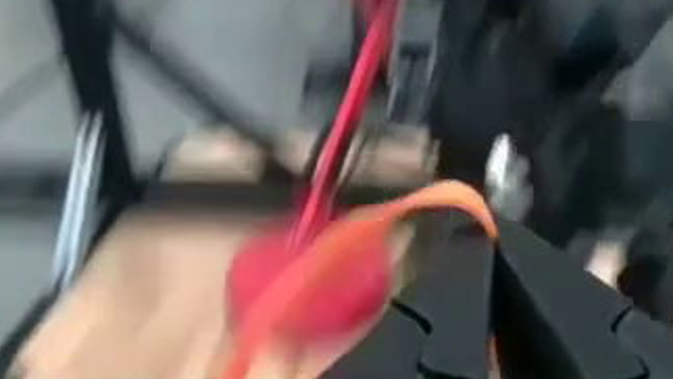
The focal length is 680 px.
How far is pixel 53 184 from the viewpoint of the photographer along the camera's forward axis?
0.79 meters

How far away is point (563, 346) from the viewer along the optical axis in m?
0.07

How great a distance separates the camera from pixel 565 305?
0.07 metres

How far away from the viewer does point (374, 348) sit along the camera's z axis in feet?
0.22

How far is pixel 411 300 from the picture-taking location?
77 mm

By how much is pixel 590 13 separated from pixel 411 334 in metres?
0.25

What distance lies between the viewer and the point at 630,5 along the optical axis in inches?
10.66

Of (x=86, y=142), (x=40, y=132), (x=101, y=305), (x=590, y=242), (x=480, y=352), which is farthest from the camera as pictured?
(x=40, y=132)

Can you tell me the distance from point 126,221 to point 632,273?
1.816 ft

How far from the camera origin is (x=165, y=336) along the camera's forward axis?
59.4cm

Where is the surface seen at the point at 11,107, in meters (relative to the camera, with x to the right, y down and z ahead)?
(-1.362, -0.356, 3.022)

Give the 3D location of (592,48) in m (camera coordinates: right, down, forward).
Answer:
(0.117, -0.064, 0.294)

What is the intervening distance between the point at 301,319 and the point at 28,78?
10.207 feet

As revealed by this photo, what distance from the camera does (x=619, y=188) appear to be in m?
0.30

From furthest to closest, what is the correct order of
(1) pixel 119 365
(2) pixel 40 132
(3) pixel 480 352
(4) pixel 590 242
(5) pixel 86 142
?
(2) pixel 40 132 > (5) pixel 86 142 > (1) pixel 119 365 > (4) pixel 590 242 > (3) pixel 480 352

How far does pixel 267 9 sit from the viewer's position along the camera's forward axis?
150.64 inches

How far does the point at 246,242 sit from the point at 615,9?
49.1 cm

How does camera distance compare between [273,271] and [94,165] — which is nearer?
[273,271]

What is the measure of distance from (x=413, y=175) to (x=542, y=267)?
2.191 ft

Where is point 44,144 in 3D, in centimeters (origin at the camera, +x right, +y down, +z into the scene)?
(-109.5, -17.7, 270.8)

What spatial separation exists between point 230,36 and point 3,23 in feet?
4.72

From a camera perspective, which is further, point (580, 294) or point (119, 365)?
point (119, 365)
